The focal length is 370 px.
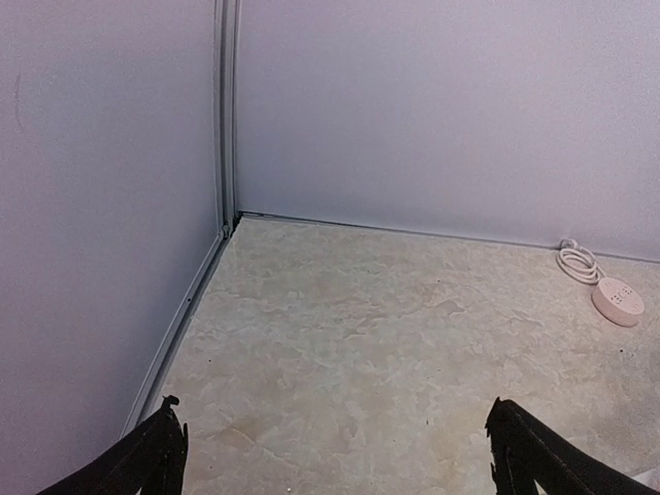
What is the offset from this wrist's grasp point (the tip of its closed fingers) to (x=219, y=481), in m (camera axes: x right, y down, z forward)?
(-0.096, 0.147, 0.162)

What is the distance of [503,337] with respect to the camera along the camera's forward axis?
17.02 inches

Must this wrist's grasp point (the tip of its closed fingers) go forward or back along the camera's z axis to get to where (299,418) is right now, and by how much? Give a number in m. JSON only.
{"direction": "forward", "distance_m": 0.227}

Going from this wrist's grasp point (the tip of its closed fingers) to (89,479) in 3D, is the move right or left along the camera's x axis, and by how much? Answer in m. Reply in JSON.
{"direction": "left", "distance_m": 0.052}

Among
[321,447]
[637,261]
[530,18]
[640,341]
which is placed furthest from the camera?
[637,261]

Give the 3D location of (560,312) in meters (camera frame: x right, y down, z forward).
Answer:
(0.352, 0.100, 0.478)

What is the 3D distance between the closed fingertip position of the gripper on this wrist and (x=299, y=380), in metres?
0.281

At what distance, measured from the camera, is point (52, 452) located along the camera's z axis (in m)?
0.189

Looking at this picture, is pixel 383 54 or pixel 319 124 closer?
pixel 383 54

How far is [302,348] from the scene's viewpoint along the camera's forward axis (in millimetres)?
397

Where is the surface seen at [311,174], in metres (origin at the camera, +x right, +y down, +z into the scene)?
(-0.033, -0.127, 0.624)

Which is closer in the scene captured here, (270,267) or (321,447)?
(321,447)

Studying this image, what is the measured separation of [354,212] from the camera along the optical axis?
2.163 ft

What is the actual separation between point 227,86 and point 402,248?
387 millimetres

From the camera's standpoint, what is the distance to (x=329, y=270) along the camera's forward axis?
0.526 metres

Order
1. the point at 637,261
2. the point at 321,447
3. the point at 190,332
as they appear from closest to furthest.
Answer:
the point at 321,447 < the point at 190,332 < the point at 637,261

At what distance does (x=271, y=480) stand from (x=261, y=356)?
0.144m

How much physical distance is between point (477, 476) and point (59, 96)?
1.528 feet

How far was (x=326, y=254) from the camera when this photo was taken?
558 millimetres

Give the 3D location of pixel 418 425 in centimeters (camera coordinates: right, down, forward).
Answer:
(8.5, 17.4, 32.2)

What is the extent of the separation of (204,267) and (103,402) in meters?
0.297

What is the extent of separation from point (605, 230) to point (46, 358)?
37.05 inches

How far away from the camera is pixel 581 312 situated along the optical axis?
0.481 meters

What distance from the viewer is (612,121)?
0.526 meters

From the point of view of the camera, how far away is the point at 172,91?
0.381m

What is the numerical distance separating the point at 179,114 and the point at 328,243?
30.1 cm

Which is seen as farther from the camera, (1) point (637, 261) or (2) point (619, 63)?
(1) point (637, 261)
